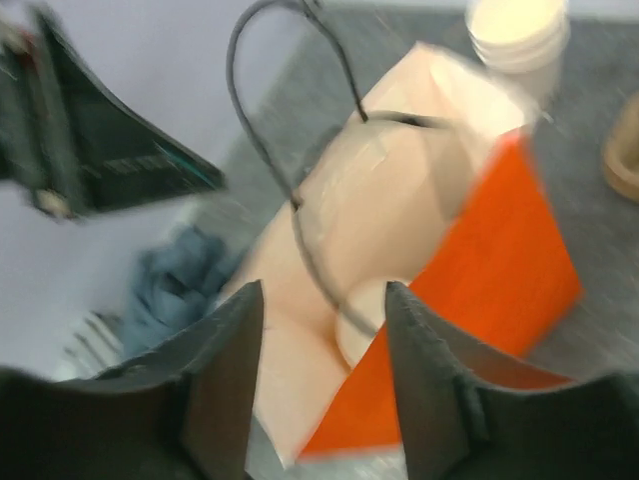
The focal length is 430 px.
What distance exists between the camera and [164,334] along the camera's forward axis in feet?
1.827

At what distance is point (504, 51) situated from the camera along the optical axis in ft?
1.374

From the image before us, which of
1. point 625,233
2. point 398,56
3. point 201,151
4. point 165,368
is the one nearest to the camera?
point 165,368

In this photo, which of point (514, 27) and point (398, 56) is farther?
point (398, 56)

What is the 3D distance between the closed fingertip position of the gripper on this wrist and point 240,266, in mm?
506

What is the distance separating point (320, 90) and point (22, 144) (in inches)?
22.30

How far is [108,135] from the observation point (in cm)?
22.5

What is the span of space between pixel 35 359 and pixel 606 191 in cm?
86.9

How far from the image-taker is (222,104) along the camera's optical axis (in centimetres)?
81.4

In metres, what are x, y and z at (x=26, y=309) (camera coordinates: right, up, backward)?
(-0.465, -0.110, -0.690)

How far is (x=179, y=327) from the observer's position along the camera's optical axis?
562 mm

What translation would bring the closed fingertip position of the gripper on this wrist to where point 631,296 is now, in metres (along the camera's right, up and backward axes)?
(0.296, -0.036, -0.252)

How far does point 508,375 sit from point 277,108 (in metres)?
0.735

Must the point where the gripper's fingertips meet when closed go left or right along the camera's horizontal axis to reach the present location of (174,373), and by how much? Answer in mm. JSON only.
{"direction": "left", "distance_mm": 26}

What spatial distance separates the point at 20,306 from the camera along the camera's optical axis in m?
0.681

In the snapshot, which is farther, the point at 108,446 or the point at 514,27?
the point at 514,27

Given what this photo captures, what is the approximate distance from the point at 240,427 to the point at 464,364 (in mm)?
70

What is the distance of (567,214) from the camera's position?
456mm

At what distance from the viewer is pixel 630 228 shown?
1.389 feet

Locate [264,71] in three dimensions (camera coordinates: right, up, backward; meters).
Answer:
(-0.104, 0.317, -0.815)

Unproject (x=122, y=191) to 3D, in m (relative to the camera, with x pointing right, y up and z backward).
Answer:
(-0.106, 0.026, -0.234)

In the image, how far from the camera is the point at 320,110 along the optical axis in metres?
0.700

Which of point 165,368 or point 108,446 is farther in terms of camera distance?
point 165,368

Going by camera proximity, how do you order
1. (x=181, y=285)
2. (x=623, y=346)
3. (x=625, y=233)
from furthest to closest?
(x=181, y=285) → (x=625, y=233) → (x=623, y=346)

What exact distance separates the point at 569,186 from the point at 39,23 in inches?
19.18

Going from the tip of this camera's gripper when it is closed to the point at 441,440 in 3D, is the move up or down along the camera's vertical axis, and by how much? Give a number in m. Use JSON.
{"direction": "down", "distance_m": 0.022}

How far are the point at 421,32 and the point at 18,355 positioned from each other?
0.826 m
